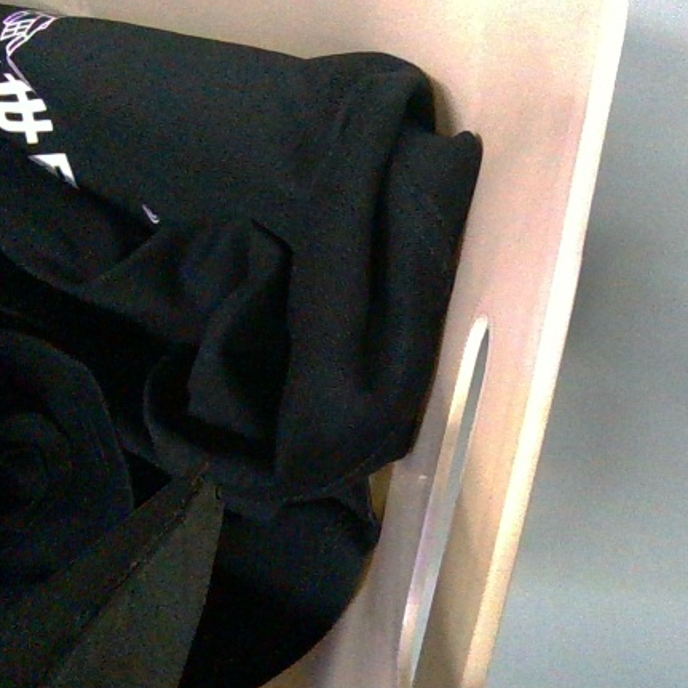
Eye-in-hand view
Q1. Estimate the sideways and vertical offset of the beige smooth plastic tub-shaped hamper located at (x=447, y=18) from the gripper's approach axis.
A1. The gripper should go 0.1 inches right and 2.2 inches up.

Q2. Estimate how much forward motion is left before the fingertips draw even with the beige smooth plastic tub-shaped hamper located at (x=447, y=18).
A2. Around 4.6 inches forward.

